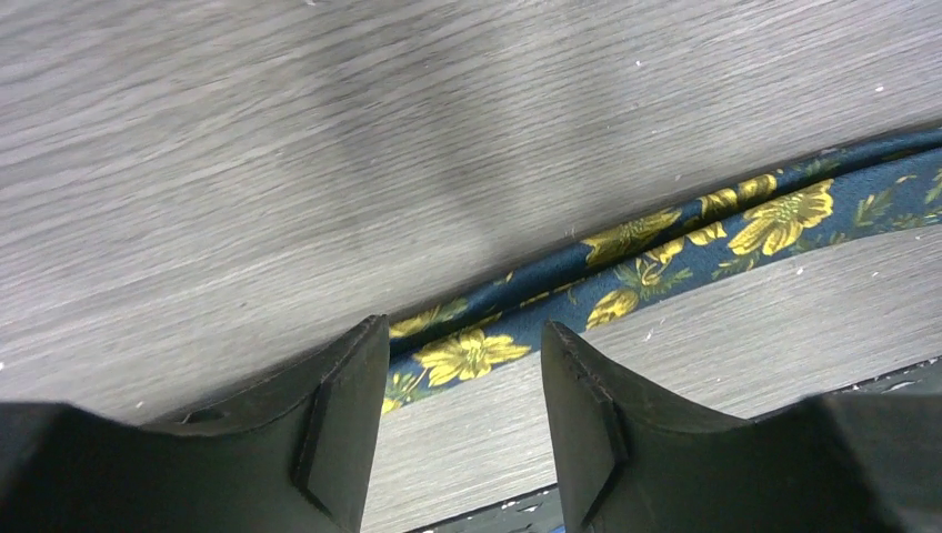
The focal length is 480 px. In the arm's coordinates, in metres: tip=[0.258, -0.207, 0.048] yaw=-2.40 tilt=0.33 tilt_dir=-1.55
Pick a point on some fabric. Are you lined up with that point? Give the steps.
Fabric: at (858, 193)
Going straight down, the gripper lands at: (441, 259)
Gap right in the image ≈ 0.161 m
Gap up in the image ≈ 0.018 m
Image right, in the arm's axes = (cos(yaw), sin(yaw)) = (cos(-2.40), sin(-2.40)) = (-0.737, -0.675)
Image up, in the arm's axes = (-sin(yaw), cos(yaw)) = (0.675, -0.737)
Move = gap right · image right + gap up · image up = 0.161 · (-0.737, -0.675) + 0.018 · (0.675, -0.737) = (-0.107, -0.122) m
Target = tip + move = (0.258, -0.207) + (-0.107, -0.122) = (0.151, -0.329) m
Length of the move = √((-0.107)² + (-0.122)²) = 0.162 m
Lined up (within 0.02 m)? 0.162 ≥ 0.02, so no
